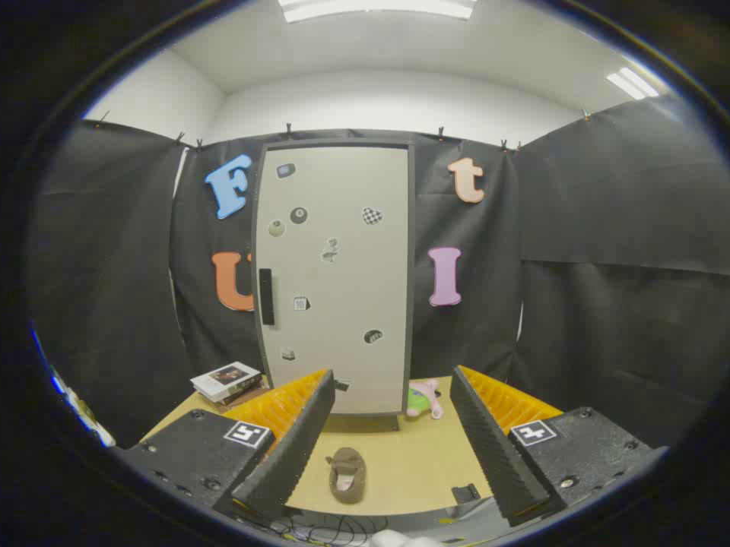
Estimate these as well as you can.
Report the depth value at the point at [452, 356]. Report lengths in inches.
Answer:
approx. 46.0 inches
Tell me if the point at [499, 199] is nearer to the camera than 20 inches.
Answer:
nope
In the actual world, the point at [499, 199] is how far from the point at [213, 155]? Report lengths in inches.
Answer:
approx. 63.7 inches
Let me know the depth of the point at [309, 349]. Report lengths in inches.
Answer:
approx. 22.4 inches
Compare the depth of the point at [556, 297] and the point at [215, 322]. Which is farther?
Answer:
the point at [215, 322]
